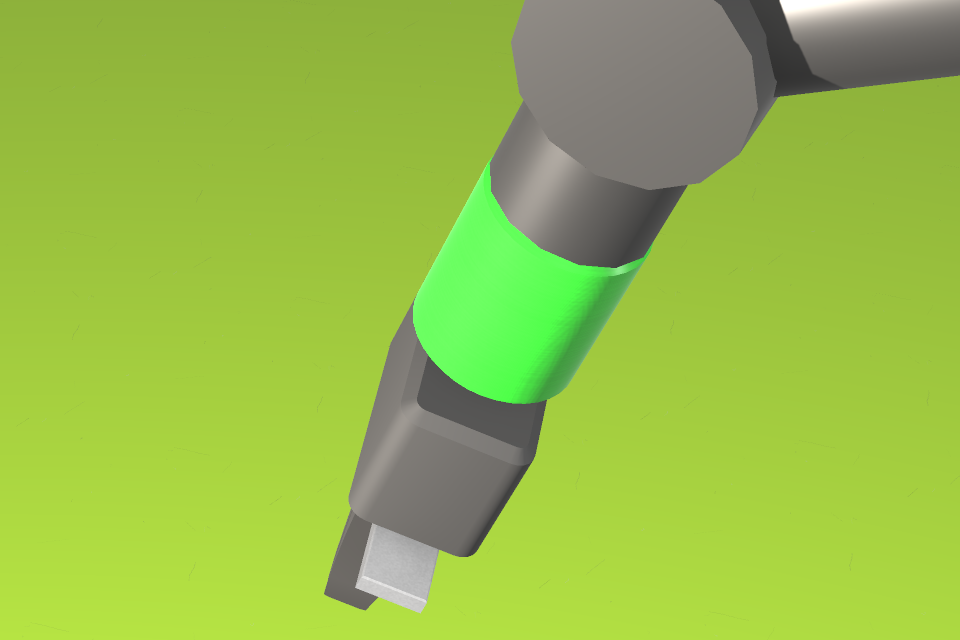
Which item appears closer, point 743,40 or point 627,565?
point 743,40

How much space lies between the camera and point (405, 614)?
2.098 m

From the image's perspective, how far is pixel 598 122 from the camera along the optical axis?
27.05 inches

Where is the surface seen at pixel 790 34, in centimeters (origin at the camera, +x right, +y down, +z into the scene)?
(7.4, -6.8, 66.3)

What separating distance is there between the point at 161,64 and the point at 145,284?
36.4 centimetres

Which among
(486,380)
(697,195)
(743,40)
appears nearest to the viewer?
(743,40)

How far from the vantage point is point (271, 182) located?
100.60 inches

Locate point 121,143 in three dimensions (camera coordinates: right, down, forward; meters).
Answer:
(-0.333, -0.164, 2.597)

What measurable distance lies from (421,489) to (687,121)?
15.3 centimetres

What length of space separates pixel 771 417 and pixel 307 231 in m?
0.465

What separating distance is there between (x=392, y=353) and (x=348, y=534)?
57 mm

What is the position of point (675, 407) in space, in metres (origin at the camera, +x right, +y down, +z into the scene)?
(0.162, 0.072, 2.313)

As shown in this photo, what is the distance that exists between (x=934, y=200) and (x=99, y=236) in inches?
30.07

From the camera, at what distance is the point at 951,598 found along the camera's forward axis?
84.17 inches

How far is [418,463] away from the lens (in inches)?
30.29

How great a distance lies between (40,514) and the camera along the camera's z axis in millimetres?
2171

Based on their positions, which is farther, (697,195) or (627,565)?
(697,195)

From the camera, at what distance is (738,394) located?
2331 mm

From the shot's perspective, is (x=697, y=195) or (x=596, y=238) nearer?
(x=596, y=238)

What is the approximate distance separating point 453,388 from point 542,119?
0.105 m

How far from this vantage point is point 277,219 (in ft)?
8.228

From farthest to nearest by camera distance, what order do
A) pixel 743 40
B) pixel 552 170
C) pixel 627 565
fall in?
pixel 627 565, pixel 552 170, pixel 743 40

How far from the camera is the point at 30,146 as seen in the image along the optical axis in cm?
258.6
